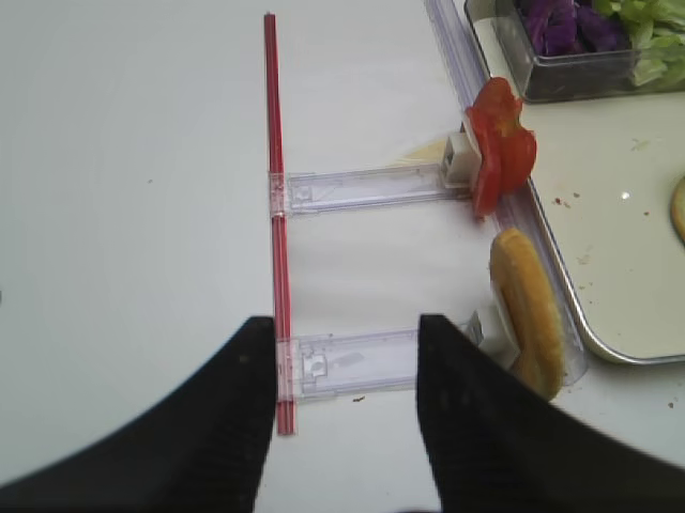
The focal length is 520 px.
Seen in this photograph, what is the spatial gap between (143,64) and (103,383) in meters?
0.299

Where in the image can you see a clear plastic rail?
(353,358)

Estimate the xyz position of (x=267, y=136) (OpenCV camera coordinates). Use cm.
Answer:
(-6.4, -8.0, 43.8)

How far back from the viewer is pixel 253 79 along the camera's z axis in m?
0.476

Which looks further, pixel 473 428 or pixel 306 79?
pixel 306 79

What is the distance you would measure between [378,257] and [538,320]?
139 mm

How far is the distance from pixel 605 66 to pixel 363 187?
0.712 feet

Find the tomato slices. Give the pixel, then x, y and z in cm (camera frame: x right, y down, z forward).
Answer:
(500,144), at (10.9, -6.1, 36.5)

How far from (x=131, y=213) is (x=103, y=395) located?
0.451 feet

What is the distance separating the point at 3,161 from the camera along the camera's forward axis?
0.429 metres

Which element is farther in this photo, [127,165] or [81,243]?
[127,165]

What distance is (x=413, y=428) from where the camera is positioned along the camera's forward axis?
310 mm

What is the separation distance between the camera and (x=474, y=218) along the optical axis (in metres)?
0.389

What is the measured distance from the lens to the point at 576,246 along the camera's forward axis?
0.372 meters

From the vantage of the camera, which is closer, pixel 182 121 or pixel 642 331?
pixel 642 331

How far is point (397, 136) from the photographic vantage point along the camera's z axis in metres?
0.435

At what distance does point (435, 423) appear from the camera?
0.103 meters

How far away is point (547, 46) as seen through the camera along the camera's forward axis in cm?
45.4

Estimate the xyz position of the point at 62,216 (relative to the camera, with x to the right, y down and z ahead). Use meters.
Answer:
(-0.212, -0.012, 0.398)

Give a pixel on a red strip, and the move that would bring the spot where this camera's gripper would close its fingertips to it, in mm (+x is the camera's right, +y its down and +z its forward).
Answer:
(276,214), offset (-52, -41, 274)
